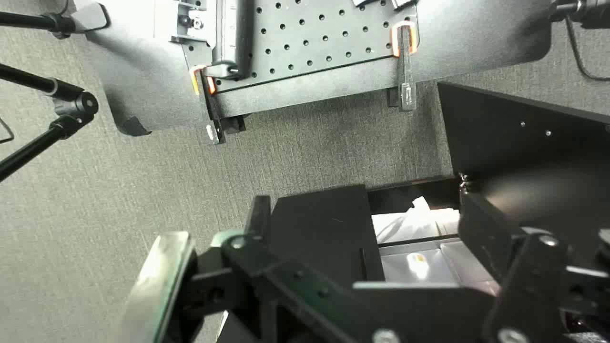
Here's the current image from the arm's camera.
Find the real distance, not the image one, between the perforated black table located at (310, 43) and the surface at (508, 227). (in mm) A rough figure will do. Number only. 393
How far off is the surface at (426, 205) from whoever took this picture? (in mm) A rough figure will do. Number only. 1094
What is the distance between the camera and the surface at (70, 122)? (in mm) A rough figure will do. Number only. 457
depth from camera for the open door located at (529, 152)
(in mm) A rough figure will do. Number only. 597
